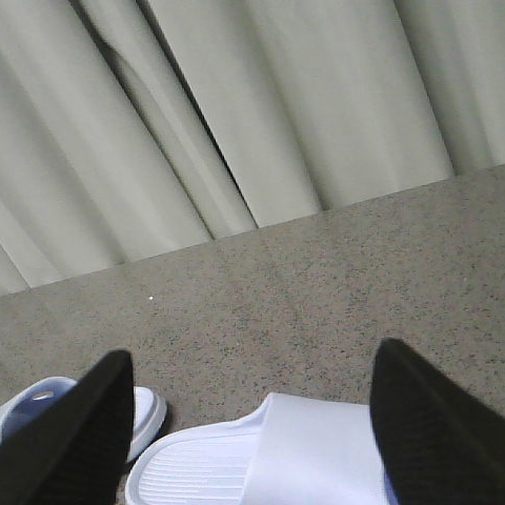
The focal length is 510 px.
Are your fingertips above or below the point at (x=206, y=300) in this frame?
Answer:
below
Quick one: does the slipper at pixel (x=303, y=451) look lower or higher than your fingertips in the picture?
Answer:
lower
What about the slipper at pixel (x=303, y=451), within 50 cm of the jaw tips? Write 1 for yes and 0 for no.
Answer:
1
